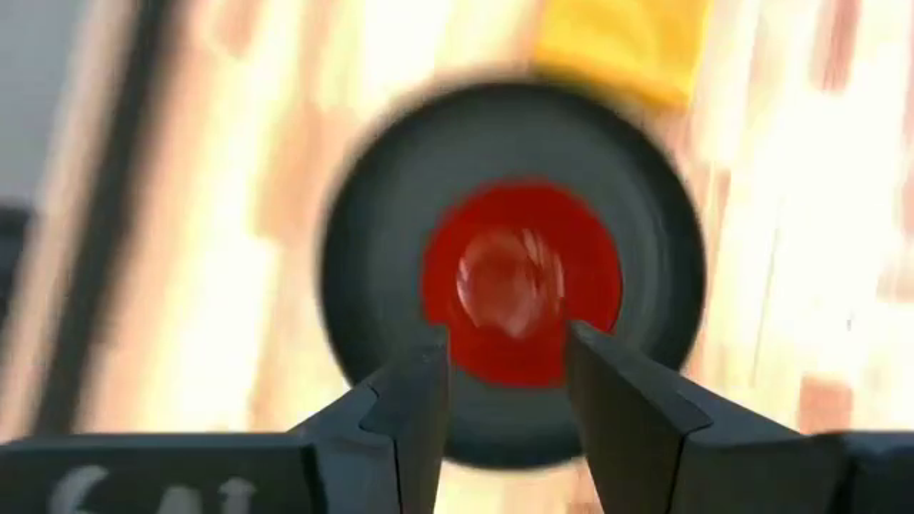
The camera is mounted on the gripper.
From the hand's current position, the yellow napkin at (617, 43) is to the right.
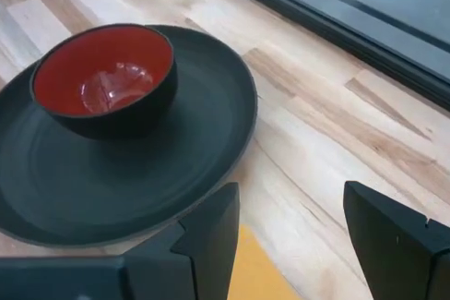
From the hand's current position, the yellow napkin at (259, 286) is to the left.
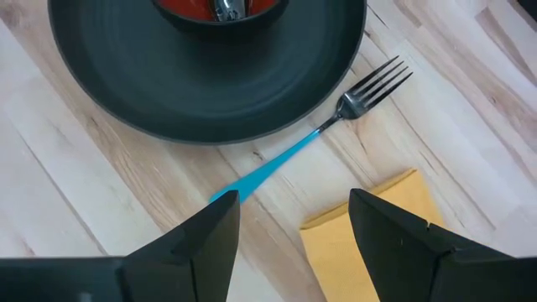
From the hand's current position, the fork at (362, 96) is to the right.
